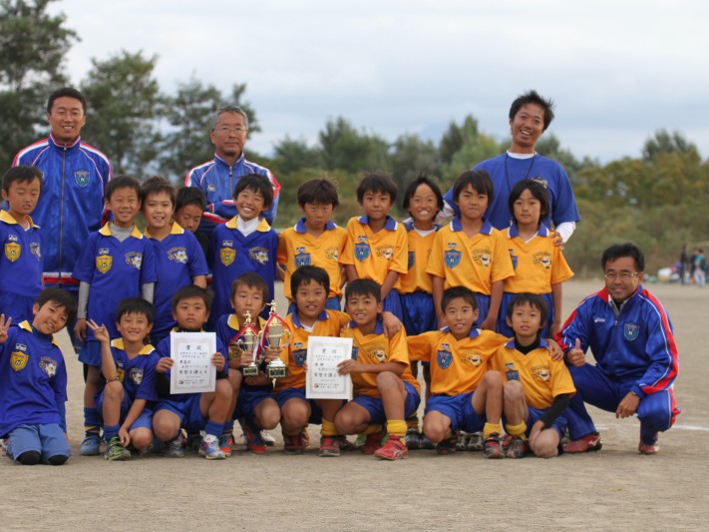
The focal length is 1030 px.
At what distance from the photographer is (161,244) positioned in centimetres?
713

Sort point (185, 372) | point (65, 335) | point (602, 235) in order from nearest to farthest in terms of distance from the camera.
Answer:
point (185, 372), point (65, 335), point (602, 235)

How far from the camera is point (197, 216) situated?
24.5 ft

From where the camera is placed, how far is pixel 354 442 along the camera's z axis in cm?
766

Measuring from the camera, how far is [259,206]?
7.34m

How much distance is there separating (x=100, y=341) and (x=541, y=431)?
2.97 metres

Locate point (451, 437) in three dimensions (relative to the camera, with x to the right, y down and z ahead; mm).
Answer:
(658, 1167, 6998)

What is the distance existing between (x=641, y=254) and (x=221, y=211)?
3.06 metres

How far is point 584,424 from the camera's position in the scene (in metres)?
7.03

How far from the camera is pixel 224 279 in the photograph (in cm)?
744

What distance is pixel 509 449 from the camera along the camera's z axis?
6.71m

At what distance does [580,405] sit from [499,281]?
1022 mm

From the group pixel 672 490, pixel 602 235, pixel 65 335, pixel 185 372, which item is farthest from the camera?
pixel 602 235

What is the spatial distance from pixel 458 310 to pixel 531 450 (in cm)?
105

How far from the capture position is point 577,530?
4.53m

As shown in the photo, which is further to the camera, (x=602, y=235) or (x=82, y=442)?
(x=602, y=235)

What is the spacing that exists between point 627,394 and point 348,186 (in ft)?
151

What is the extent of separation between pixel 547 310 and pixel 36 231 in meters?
3.55

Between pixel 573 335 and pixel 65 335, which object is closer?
pixel 573 335

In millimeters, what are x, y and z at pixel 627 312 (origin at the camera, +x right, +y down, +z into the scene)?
(1912, 328, 7204)

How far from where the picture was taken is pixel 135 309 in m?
6.73

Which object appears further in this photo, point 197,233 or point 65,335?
point 65,335

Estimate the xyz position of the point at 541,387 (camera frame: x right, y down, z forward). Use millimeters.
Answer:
(1267, 822, 6956)
